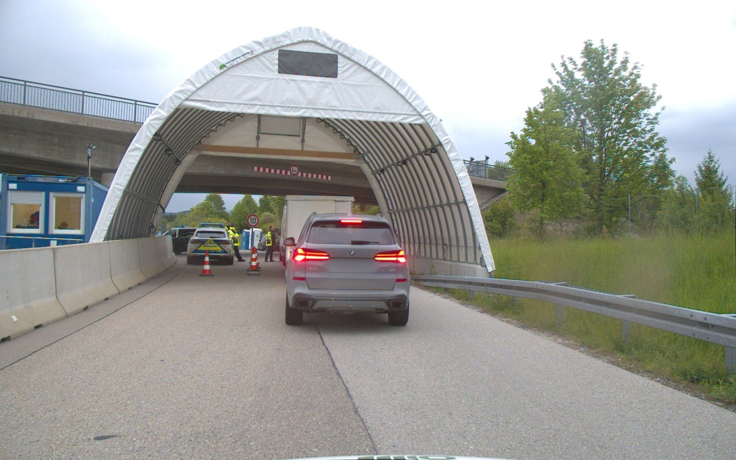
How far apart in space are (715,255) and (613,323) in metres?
3.54

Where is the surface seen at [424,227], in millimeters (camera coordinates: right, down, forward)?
(1914, 38, 23236)

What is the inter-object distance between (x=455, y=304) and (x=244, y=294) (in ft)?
15.9

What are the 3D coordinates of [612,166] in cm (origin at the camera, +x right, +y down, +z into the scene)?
(1278, -302, 3313)

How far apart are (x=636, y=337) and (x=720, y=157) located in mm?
57852

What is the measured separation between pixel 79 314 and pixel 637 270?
1031 cm

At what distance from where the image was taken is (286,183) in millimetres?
45617

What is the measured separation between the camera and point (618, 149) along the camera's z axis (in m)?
31.6

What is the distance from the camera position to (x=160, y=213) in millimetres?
25405

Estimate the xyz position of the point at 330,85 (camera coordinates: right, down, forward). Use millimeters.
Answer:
(-1181, -3659, 16839)

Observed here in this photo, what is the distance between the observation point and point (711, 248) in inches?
450

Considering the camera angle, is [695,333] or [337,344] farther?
[337,344]

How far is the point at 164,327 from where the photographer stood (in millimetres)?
9510

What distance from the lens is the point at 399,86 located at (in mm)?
17207

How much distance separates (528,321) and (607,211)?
82.4 feet

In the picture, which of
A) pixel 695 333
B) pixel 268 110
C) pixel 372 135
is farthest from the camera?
pixel 372 135

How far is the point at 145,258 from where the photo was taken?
59.3ft

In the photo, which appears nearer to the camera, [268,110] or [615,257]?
[615,257]

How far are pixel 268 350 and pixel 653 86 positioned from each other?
1199 inches

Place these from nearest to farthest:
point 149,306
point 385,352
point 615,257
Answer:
1. point 385,352
2. point 149,306
3. point 615,257

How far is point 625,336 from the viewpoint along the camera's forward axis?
8.50 m

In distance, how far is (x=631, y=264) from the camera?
1324cm

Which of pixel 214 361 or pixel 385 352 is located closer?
pixel 214 361
